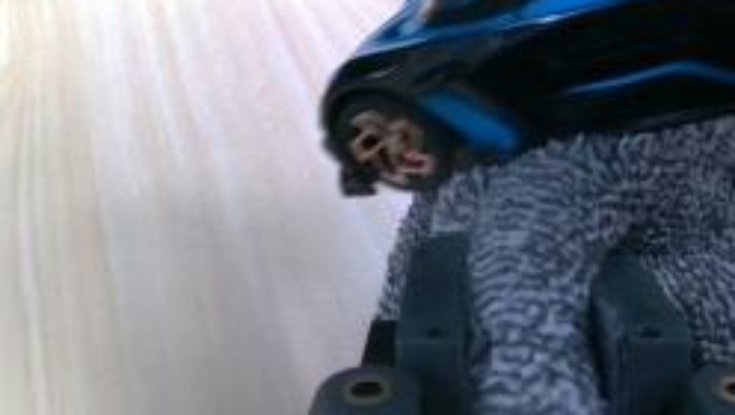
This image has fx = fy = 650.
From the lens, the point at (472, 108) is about 10 cm away.
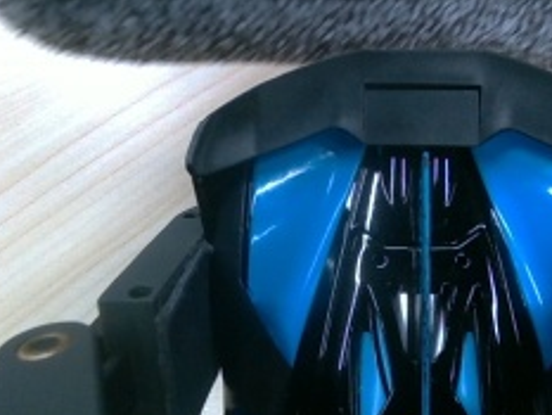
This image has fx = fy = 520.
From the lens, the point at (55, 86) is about 24 cm away.
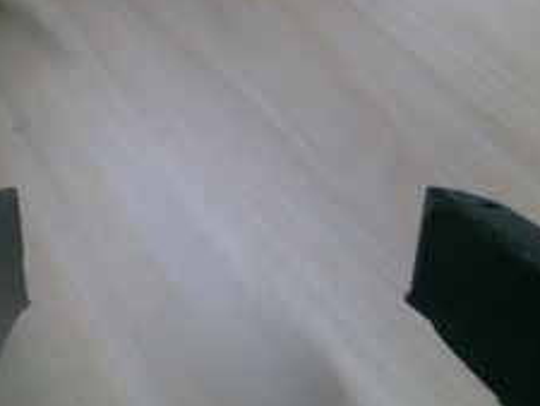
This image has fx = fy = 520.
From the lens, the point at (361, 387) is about 15 cm away.
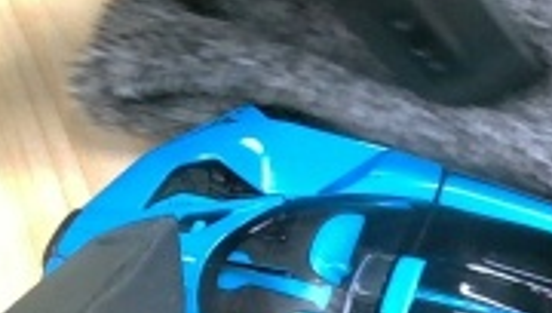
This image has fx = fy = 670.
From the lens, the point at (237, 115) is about 13 cm away.
